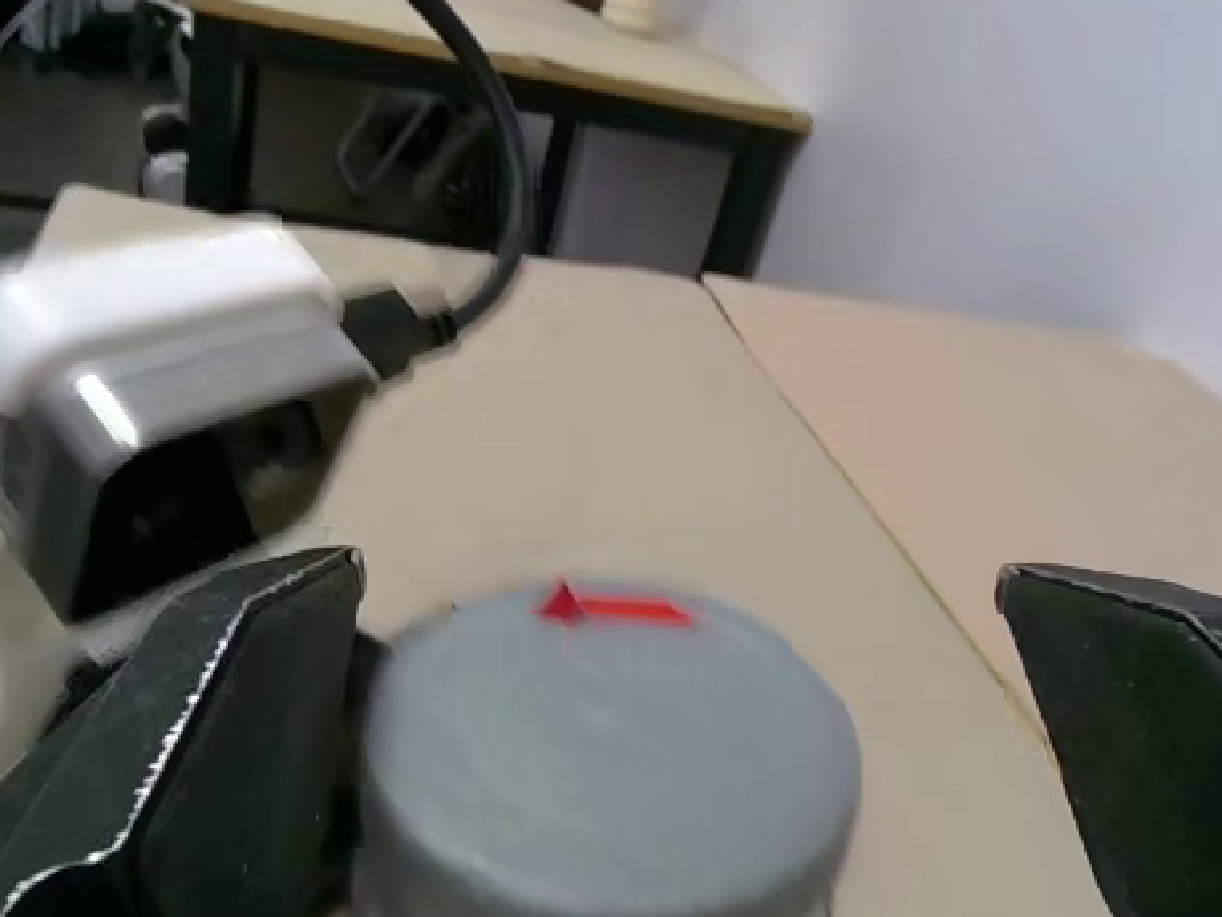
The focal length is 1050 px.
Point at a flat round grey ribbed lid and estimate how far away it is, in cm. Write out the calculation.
Pixel: (609, 742)
Edge pixels: (370, 774), (859, 774)
Apparent span = 859 - 370 = 489 px
True span ≈ 4.2 cm
Depth = focal length × true span / apparent span = 1050 × 4.2 / 489 = 9.0 cm
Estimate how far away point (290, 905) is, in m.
0.080
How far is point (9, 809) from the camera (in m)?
0.061
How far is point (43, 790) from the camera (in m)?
0.062
